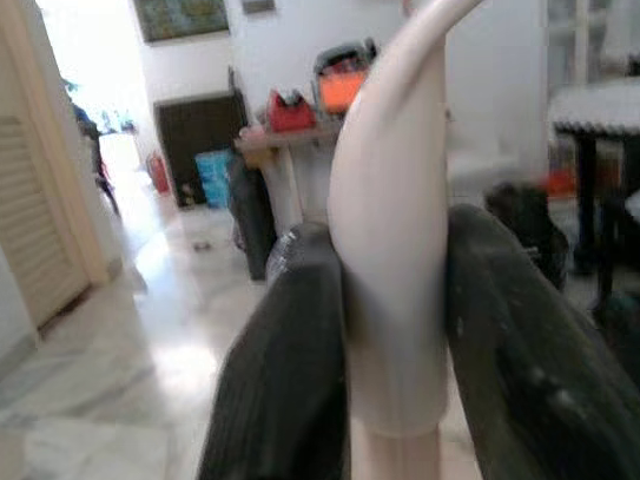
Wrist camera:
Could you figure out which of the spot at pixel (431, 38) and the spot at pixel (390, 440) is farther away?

spot at pixel (390, 440)

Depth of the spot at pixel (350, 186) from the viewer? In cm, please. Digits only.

7.6

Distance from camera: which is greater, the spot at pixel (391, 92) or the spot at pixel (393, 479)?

spot at pixel (393, 479)

